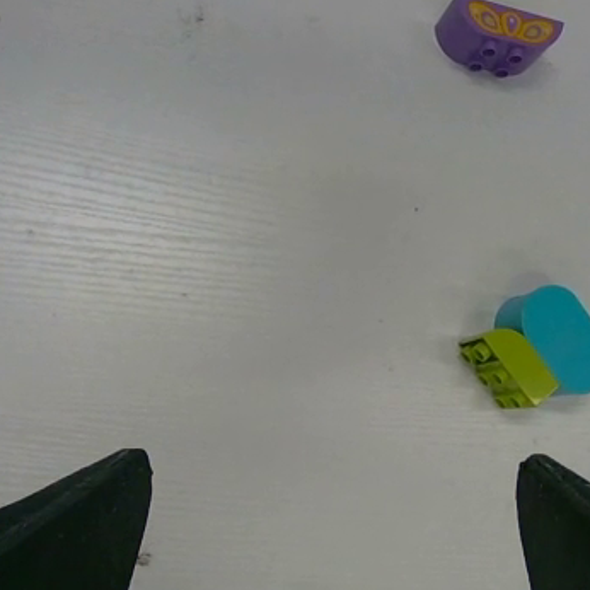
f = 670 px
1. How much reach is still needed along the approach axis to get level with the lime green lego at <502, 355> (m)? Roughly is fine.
The fingertips would draw even with the lime green lego at <502, 355> after a forward move of 0.15m.
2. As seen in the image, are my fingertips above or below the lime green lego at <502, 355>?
In the image, the fingertips are below the lime green lego at <502, 355>.
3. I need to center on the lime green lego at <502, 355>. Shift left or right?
The side of the gripper that the lime green lego at <502, 355> is on is the right.
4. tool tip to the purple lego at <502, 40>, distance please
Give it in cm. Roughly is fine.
Measured at the fingertips, my distance to the purple lego at <502, 40> is 30cm.
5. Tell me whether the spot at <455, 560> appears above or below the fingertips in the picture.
The spot at <455, 560> appears below the fingertips in the picture.
